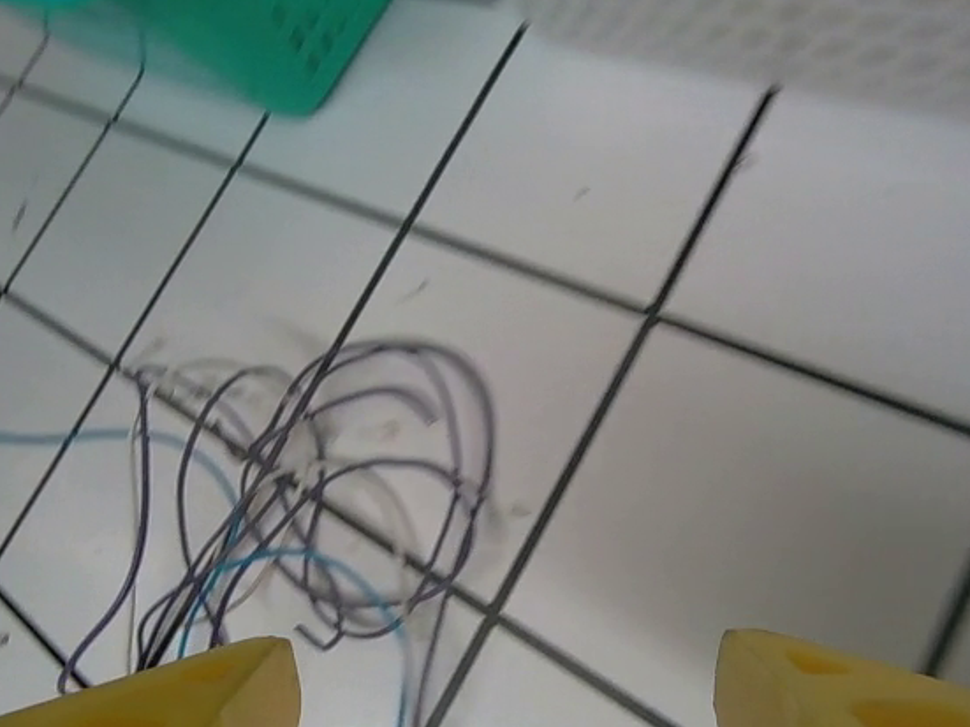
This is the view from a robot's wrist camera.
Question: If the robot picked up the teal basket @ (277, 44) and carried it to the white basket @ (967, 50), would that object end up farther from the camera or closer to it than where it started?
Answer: closer

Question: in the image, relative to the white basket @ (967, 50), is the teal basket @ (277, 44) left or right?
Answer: left

